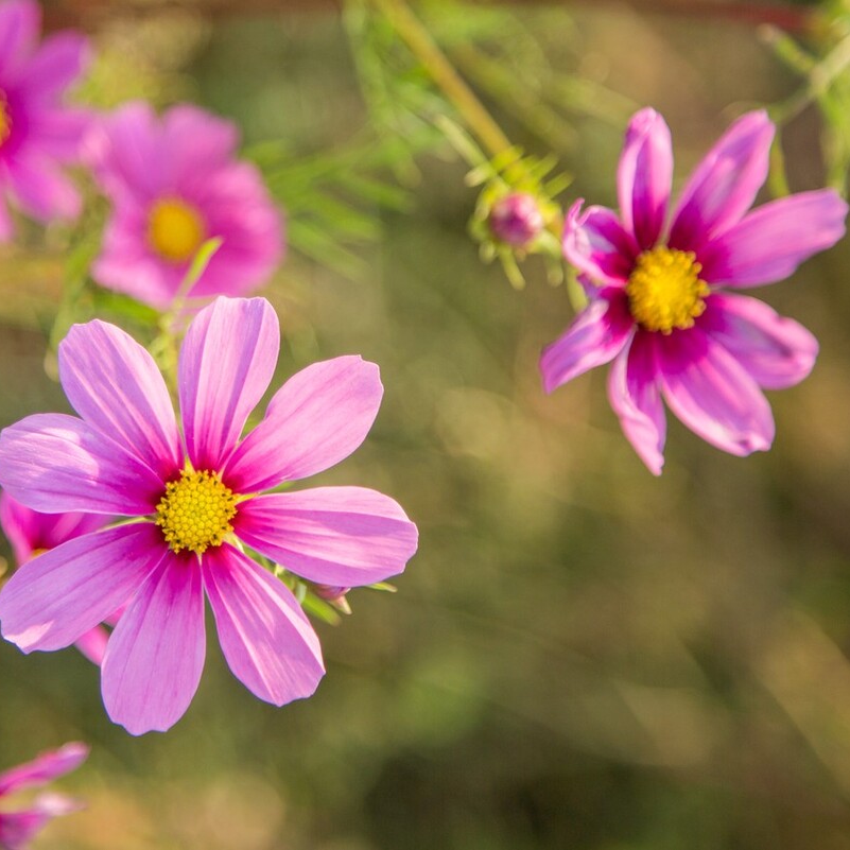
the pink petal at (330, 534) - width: 0.6 in.
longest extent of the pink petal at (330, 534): 1.1 in.
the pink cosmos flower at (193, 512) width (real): 2.7 in.
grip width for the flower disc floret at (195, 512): 0.5 in.
